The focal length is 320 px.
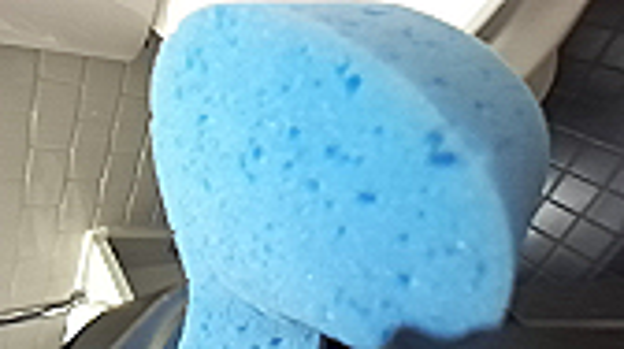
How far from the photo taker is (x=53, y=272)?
88.6 centimetres

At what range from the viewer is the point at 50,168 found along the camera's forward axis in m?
0.765

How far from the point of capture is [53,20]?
52.2 cm

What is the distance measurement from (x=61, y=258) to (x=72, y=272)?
0.215 ft

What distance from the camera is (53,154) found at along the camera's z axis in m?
0.754

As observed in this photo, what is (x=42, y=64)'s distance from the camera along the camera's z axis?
2.192ft

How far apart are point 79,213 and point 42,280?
222 mm

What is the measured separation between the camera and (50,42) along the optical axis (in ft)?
1.782

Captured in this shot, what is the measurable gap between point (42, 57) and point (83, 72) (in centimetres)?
7.3

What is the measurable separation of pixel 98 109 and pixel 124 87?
0.080m

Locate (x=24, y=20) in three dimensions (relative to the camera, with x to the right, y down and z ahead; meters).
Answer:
(-0.441, -0.248, 0.508)

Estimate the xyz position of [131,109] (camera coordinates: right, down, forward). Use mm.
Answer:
(-430, -171, 811)

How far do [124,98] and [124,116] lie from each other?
48 mm

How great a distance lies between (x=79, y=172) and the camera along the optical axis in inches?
31.76

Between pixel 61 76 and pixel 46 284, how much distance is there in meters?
0.580

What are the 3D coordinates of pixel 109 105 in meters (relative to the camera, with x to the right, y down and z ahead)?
(-0.466, -0.173, 0.777)

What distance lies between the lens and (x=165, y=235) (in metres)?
0.990

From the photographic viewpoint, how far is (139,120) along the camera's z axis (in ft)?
2.741
